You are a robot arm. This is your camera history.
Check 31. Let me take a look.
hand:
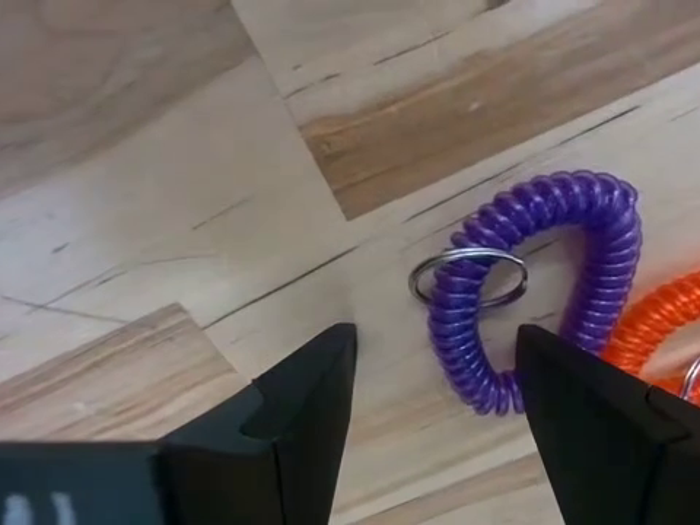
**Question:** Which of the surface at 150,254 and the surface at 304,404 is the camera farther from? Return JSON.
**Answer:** {"answer": "surface at 150,254"}

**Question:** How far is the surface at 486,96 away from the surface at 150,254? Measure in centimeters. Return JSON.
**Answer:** {"answer_cm": 7}

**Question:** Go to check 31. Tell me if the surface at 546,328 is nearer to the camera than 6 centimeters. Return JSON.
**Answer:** {"answer": false}

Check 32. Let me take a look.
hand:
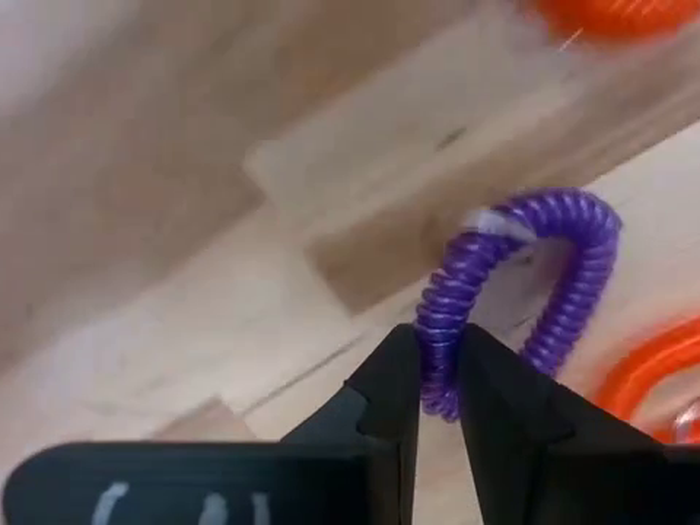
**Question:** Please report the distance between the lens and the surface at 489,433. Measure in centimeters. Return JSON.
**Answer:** {"answer_cm": 8}

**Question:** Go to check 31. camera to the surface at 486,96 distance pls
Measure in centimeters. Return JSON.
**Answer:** {"answer_cm": 8}

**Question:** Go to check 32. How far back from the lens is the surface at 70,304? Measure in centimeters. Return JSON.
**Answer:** {"answer_cm": 12}

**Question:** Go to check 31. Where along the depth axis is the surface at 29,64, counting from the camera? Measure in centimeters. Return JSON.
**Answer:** {"answer_cm": 8}

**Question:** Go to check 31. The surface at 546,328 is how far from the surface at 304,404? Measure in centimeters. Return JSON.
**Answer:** {"answer_cm": 6}

